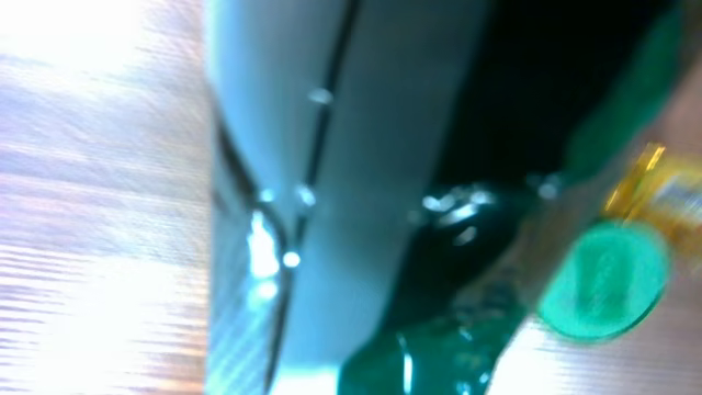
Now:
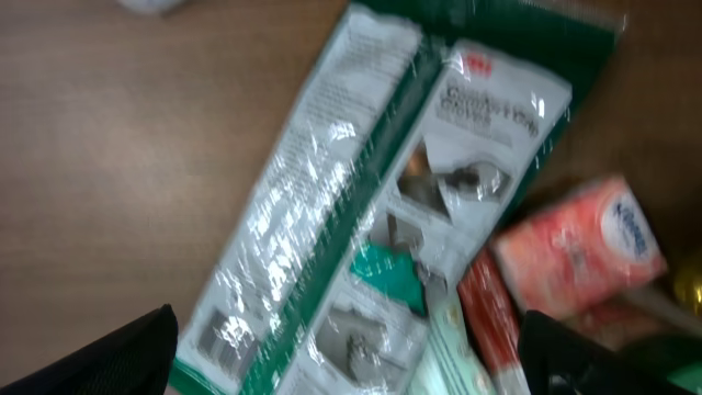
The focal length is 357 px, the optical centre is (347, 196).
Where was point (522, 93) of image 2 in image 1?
out of view
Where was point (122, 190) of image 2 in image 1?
out of view
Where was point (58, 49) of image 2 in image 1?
out of view
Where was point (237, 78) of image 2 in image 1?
out of view
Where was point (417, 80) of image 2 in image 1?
out of view
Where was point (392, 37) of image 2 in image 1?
out of view
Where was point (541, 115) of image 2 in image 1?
out of view
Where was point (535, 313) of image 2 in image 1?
on the gripper
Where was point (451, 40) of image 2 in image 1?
out of view
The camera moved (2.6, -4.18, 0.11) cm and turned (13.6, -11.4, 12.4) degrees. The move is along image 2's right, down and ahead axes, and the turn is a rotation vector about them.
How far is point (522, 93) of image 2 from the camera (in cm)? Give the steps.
Match in image 1: out of view, so can't triangulate
Estimated depth ≈ 17.3 cm
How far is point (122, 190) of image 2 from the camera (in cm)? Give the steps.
Match in image 1: out of view, so can't triangulate
Estimated depth ≈ 23.1 cm
